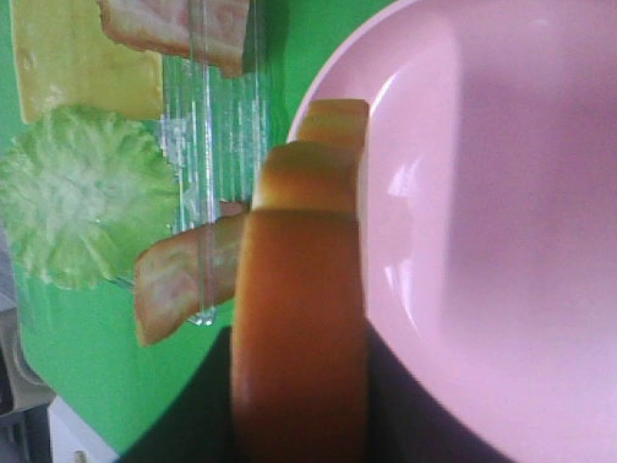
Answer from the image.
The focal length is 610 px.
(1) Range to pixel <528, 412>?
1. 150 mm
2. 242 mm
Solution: 2.
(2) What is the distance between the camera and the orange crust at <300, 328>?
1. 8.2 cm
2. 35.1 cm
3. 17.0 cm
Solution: 1.
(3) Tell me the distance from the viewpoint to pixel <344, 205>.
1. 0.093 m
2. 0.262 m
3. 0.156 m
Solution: 1.
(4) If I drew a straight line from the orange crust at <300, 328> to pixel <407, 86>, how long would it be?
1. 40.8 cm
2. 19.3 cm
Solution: 2.
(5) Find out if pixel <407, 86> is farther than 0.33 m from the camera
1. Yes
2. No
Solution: 2.
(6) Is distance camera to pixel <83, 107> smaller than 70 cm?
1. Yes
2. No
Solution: 1.
